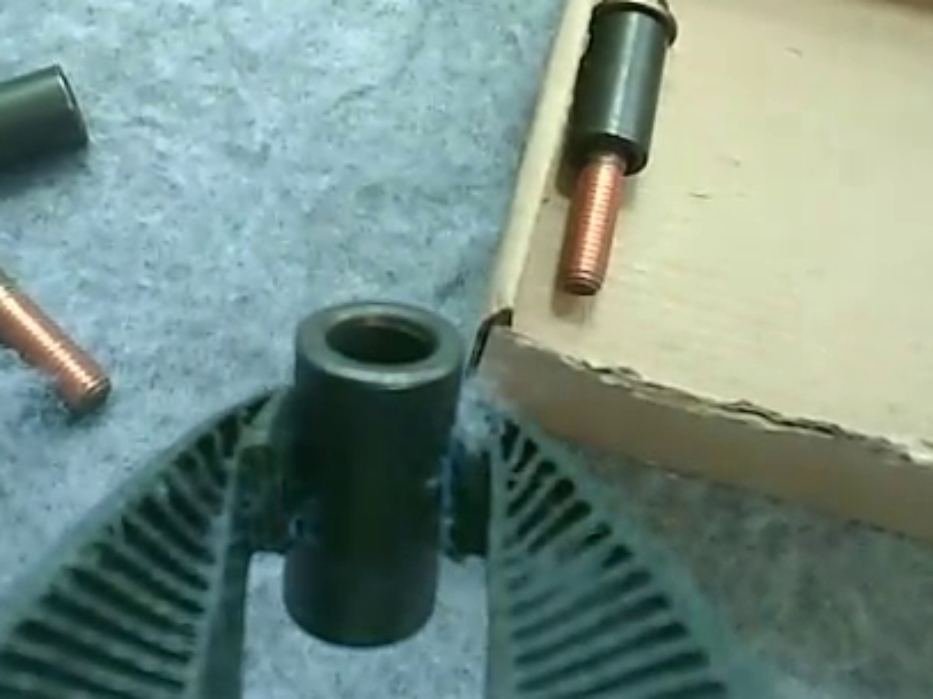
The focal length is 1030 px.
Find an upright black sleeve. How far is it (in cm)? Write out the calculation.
Location: (365, 464)
Edges: (341, 645), (385, 302)
Size in pixels = sqrt((385 - 341)^2 + (645 - 302)^2) = 346 px
True size: about 4.1 cm
Depth = focal length * true size / size in pixels = 1030 * 4.1 / 346 = 12.2 cm
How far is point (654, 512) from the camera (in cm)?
20.2
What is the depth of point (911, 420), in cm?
21.3
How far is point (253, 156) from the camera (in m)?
0.231
